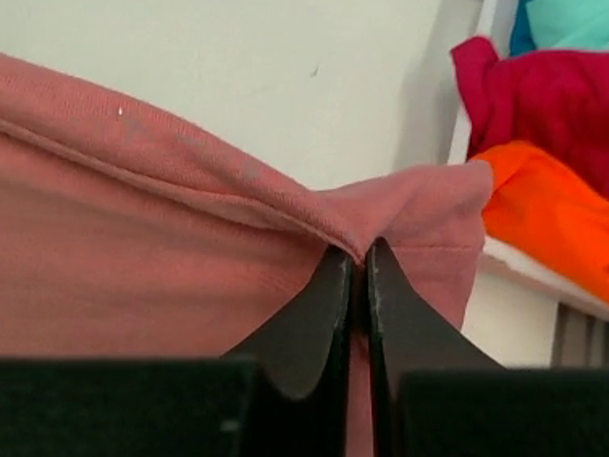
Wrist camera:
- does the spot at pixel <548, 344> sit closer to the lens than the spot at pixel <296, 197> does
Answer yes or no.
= no
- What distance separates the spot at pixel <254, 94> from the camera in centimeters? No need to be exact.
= 59
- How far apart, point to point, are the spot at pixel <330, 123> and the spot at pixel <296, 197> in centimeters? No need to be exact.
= 46
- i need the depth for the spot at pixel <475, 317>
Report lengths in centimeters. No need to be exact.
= 55
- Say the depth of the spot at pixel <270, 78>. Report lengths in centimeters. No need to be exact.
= 61
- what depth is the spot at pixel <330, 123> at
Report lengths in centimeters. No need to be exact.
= 60
